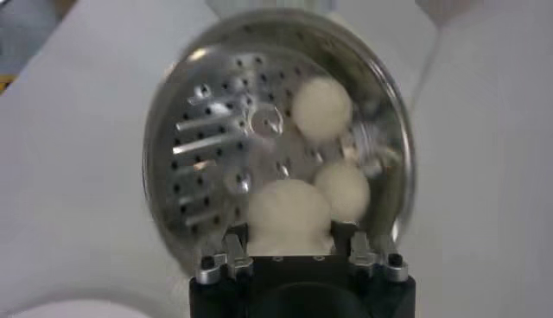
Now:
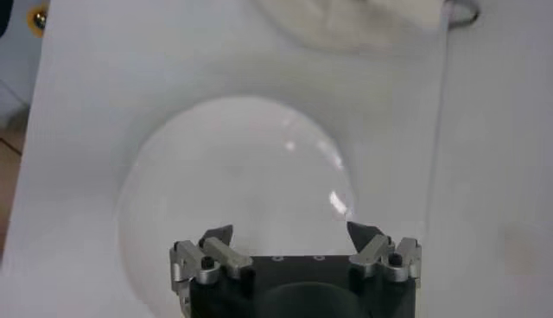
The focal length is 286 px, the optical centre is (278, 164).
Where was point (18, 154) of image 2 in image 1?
out of view
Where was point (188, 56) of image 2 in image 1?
[66, 239]
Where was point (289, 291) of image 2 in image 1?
on the gripper
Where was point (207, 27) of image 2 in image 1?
[99, 214]
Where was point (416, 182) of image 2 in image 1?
out of view
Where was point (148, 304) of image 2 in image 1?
out of view
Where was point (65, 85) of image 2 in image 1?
out of view
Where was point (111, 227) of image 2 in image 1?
out of view
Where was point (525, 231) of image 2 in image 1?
out of view
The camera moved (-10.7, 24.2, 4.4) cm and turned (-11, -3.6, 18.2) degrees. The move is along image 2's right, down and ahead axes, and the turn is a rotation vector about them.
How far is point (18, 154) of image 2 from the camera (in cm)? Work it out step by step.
Same point in image 1: out of view, so can't triangulate
Depth by eye ≈ 80.7 cm
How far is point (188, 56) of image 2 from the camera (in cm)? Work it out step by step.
Same point in image 1: (66, 239)
Lens distortion: small
With the camera's turn undone = (66, 239) rotated by (11, 3.6, -18.2) degrees = (124, 235)
Parallax in y = 235 - 56 = 179 px
Pixels from centre = 235 - 164 = 71 px
Depth = (focal length * move down - pixels from centre * move ahead) / parallax = (286 * 24.2 - 71 * 4.4) / 179 = (6921.2 - 312.4) / 179 = 6608.8 / 179 = 36.9 cm
